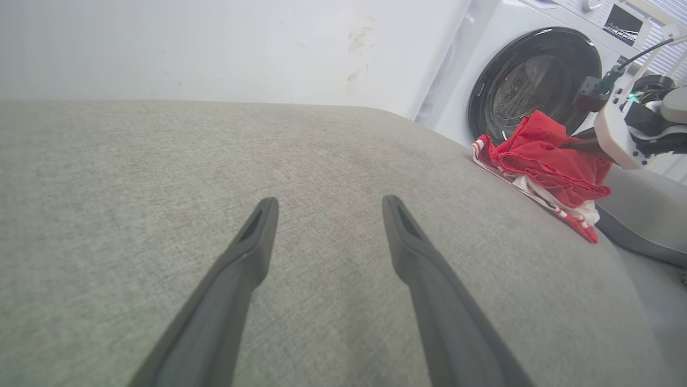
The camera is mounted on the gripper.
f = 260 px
[request] Okay, the garment located at (542, 163) versus the white washing machine located at (537, 76): which one's closer to the camera?
[reply] the garment
[request] camera distance: pixel (98, 243) less than pixel (627, 306)? (Y/N)
[reply] Y
[request] Quick one: depth of pixel (444, 25)?
[reply] 88.2 cm
[request] What's the straight distance from the white washing machine located at (537, 76) over to the garment located at (542, 163)?
[reply] 75.0 cm
[request] In the actual world, pixel (67, 81) is how far from pixel (85, 250)?
[reply] 39.1 cm
[request] Quick one: depth of pixel (85, 250)?
[reply] 10.3 cm
[request] Find the distance between pixel (67, 81) and the camera.
[reply] 33.8 cm
